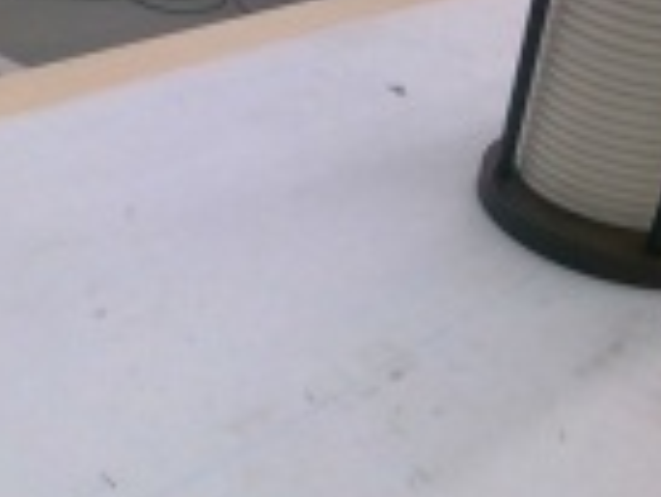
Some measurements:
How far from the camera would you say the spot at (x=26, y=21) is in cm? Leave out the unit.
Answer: 213.5
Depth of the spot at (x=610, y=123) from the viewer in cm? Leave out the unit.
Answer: 37.0
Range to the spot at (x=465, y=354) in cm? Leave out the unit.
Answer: 33.2
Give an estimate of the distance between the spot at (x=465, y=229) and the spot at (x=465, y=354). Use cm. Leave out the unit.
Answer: 7.6
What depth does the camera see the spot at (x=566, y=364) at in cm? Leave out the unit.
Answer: 33.4
